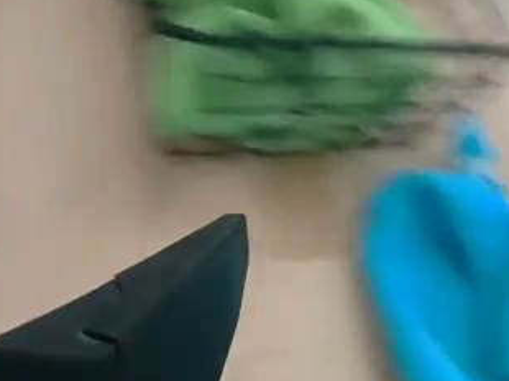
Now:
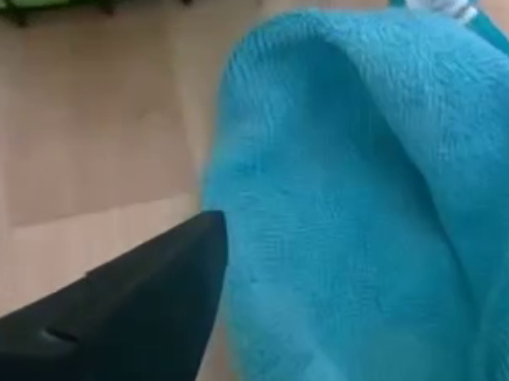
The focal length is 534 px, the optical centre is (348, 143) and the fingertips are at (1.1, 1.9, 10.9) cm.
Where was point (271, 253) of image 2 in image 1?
[402, 288]
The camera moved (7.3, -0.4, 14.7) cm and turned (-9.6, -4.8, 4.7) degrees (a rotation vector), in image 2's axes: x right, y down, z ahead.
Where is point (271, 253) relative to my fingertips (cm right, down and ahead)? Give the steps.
Match in image 1: (402, 288)
Lens distortion: small
Without the rotation = (402, 288) rotated by (9.6, 4.8, -4.7) degrees = (453, 190)
Parallax in x = 453 - 271 = 182 px
Pixels from centre = 453 - 348 = 105 px
Depth = (focal length * move right - pixels from centre * move ahead) / parallax = (534 * 7.3 - 105 * 14.7) / 182 = (3898.2 - 1543.5) / 182 = 2354.7 / 182 = 12.9 cm
Right of the camera = (x - centre x) * depth / focal length = (271 - 348) * 12.9 / 534 = -1.9 cm
Down from the camera = (y - centre y) * depth / focal length = (253 - 143) * 12.9 / 534 = 2.7 cm
Offset = (right, down, depth) - fingertips = (-1.9, 2.7, 12.9) - (1.1, 1.9, 10.9) = (-3.0, 0.8, 2.0) cm
Is that point where the fingertips would close? no
